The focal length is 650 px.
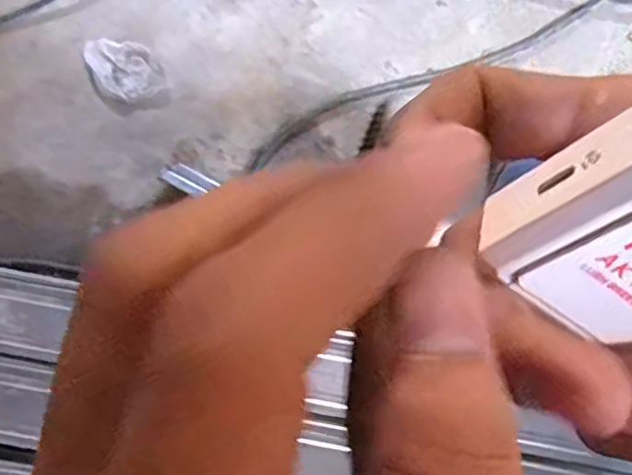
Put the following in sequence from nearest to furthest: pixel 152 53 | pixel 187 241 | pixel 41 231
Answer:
pixel 187 241 → pixel 41 231 → pixel 152 53

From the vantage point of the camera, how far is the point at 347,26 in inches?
46.38

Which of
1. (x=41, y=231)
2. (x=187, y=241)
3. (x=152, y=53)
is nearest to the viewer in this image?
(x=187, y=241)

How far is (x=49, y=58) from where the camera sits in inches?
46.43

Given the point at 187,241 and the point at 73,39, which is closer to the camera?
the point at 187,241

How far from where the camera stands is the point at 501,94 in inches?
5.93

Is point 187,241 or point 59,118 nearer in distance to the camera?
point 187,241

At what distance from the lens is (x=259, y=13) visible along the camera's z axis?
1184 millimetres

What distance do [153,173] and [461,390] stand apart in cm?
105.3

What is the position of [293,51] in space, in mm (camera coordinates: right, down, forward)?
(-40, -332, 1163)

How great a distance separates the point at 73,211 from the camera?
1069 mm

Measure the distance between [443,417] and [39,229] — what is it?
1.069m

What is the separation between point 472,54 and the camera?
1.178 meters

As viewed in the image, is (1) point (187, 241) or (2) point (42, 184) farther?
(2) point (42, 184)

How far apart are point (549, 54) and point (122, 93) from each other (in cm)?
77.1

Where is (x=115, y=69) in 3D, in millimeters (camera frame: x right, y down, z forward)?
(-351, -294, 1141)

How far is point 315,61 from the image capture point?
1.161 m

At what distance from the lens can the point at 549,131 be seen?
0.149 m

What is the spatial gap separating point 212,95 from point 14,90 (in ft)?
1.185

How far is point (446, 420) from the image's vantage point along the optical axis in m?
0.087

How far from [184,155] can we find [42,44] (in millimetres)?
353

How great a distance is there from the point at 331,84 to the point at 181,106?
0.267 meters

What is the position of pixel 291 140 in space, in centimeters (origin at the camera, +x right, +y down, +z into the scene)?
(-4.3, -16.6, 111.1)
